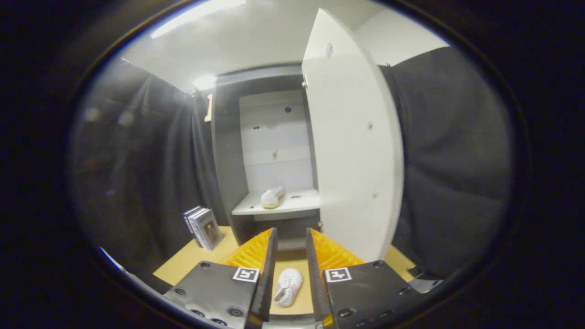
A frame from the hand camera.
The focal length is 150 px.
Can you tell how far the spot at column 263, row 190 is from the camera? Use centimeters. approx. 76.1 centimeters
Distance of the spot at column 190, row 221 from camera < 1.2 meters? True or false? true
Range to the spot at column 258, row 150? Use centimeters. approx. 73.4 centimeters
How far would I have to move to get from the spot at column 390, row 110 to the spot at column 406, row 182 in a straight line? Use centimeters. approx. 101.7 centimeters
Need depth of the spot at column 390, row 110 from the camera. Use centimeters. approx. 13.4 centimeters
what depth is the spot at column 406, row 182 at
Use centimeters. approx. 86.9 centimeters
